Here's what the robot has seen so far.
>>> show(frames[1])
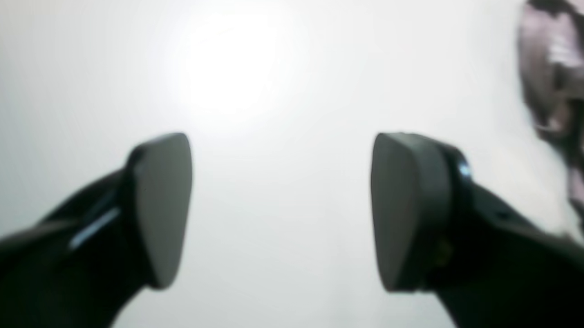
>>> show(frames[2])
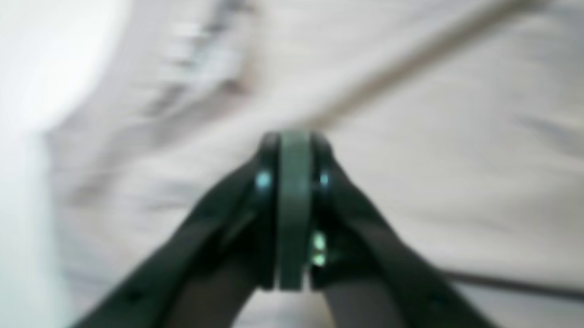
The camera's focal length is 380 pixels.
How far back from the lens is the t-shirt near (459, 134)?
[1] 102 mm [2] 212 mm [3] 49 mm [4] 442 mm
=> 2
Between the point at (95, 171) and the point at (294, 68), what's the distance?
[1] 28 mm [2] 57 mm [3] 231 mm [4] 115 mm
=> 4
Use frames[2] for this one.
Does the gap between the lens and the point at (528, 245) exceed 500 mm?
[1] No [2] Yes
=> 1
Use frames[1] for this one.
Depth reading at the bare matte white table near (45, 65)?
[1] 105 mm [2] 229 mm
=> 2
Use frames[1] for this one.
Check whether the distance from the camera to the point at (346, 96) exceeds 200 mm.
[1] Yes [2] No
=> 1
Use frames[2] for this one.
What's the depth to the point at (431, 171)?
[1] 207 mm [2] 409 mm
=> 1
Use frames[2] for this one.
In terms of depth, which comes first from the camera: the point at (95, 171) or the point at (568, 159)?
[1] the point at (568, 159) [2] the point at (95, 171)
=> 2
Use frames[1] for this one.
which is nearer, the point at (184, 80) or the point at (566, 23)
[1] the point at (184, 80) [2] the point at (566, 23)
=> 1
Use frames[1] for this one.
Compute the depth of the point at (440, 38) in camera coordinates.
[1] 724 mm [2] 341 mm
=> 2
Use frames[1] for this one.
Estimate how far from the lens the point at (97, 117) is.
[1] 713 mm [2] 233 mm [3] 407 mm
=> 2
